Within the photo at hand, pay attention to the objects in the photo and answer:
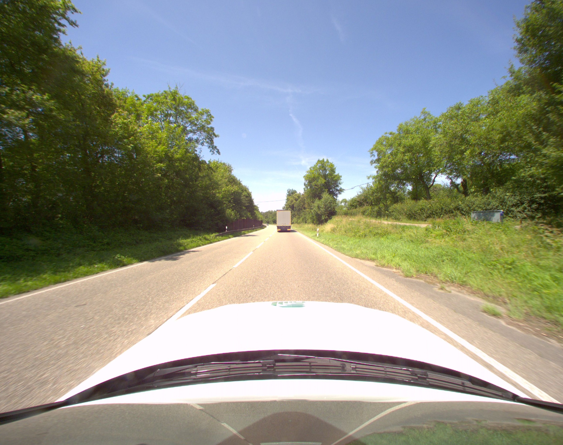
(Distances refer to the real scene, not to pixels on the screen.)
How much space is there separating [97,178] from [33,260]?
5995 mm

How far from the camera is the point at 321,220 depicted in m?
42.6

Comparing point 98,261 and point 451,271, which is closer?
point 451,271

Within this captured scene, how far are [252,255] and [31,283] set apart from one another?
264 inches

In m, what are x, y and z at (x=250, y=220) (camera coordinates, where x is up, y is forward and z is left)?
(0.14, 55.93, 9.36)

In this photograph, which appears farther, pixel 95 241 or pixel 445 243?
pixel 95 241

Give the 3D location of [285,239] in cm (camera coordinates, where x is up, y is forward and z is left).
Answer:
(-172, 2022, 0)

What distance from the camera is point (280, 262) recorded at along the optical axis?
812 centimetres

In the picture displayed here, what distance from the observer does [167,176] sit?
20440 mm

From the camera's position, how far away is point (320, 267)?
287 inches

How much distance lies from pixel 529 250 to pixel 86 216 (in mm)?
19536

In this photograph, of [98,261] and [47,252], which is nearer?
[98,261]

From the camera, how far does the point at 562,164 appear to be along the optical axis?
5833mm

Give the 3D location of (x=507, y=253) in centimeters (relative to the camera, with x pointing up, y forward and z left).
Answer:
(-85, 559, -588)

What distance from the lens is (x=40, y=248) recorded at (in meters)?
8.24

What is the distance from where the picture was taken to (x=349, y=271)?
6.53m

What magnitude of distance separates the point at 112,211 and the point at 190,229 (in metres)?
9.98

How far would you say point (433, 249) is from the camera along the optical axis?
7.20 m

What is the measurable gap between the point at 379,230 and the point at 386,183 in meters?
20.4

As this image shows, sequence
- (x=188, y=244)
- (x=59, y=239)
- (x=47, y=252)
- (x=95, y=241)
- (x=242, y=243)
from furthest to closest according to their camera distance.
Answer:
(x=242, y=243) > (x=188, y=244) > (x=95, y=241) > (x=59, y=239) > (x=47, y=252)

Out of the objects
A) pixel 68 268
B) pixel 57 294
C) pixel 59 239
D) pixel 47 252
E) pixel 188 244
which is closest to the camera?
pixel 57 294

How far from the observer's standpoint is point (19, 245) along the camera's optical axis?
7831 mm

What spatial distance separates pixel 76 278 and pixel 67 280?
25cm
